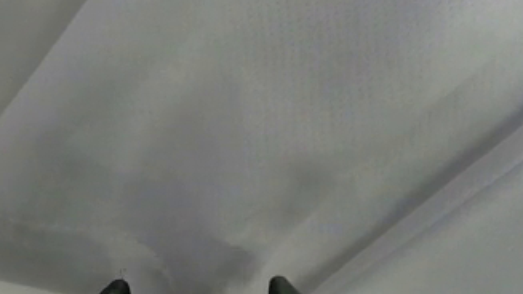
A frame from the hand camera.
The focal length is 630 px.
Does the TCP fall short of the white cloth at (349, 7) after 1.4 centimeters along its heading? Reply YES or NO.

YES

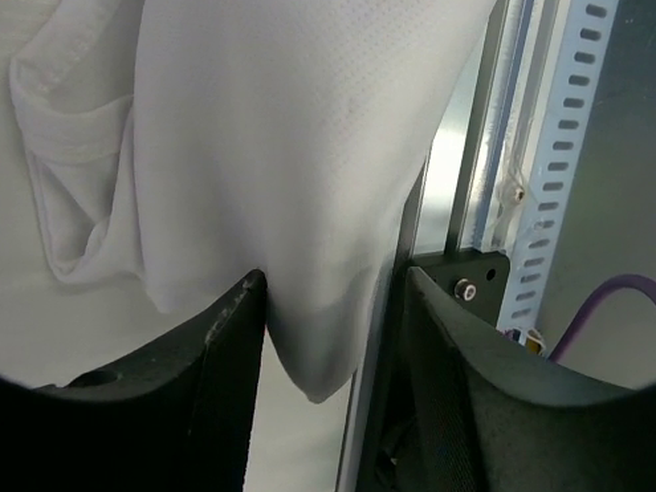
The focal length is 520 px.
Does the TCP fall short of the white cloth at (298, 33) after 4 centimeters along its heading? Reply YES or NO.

NO

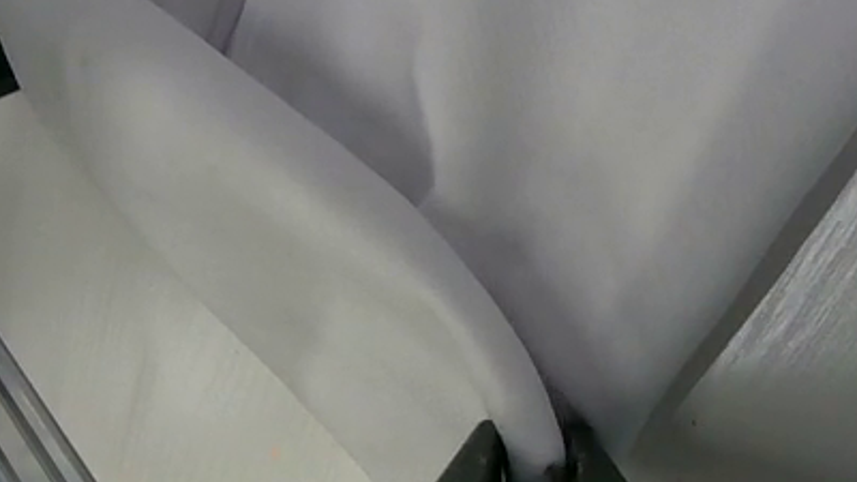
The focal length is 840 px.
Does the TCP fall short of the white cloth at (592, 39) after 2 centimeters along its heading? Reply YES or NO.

YES

